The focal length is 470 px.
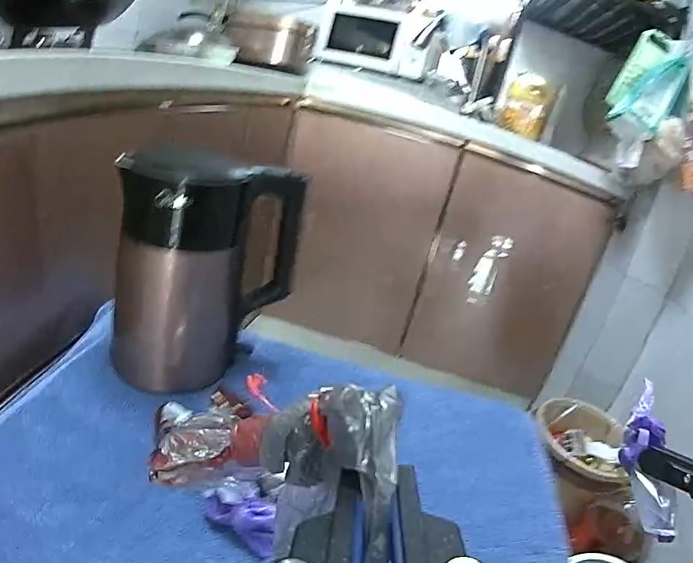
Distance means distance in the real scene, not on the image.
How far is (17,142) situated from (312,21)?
4.985 feet

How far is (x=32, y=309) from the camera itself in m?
0.482

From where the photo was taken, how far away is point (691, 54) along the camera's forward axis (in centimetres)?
75.2

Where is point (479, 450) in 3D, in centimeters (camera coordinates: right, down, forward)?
(15.2, 19.1, 49.8)

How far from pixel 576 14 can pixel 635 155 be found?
2.218ft

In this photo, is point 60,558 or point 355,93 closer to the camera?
point 60,558

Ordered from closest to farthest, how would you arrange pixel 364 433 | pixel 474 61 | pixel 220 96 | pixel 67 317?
pixel 364 433
pixel 67 317
pixel 220 96
pixel 474 61

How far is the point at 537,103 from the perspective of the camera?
1.499 m

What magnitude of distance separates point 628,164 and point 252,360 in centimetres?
88.9

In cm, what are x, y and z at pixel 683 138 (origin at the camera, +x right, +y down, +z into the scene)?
(68.7, -33.2, 76.9)

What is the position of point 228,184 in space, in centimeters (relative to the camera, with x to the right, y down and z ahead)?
(-11.3, -9.5, 43.8)

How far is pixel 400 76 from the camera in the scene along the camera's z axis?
1.608m

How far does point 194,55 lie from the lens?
47.23 inches

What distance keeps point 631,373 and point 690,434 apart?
35.4cm

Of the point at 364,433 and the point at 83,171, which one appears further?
the point at 83,171

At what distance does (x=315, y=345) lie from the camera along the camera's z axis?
4.693 ft

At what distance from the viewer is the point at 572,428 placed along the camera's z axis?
1.008 metres

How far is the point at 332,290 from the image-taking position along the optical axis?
137.6 cm

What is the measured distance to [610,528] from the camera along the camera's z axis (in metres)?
0.718

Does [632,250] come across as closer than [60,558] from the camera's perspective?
No

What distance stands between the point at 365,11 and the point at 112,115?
4.463 ft

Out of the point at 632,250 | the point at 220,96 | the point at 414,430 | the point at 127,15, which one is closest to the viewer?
the point at 414,430

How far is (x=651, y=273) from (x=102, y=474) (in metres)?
1.159
